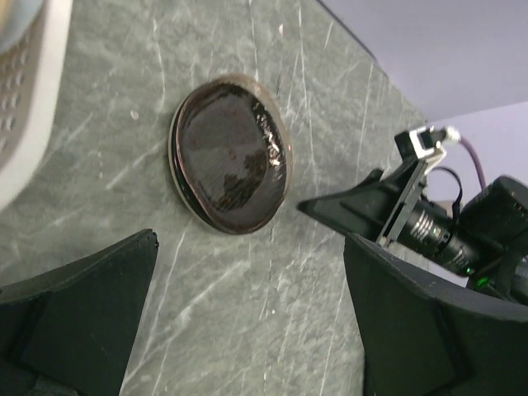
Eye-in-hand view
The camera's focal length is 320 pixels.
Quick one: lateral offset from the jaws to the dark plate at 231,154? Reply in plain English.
Roughly 2.8 centimeters to the left for the dark plate at 231,154.
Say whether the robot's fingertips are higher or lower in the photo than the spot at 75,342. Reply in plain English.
The robot's fingertips are higher in the photo.
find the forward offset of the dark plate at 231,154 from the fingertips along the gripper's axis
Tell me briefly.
Around 15.9 centimeters forward.
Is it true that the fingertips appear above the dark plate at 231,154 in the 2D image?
No.
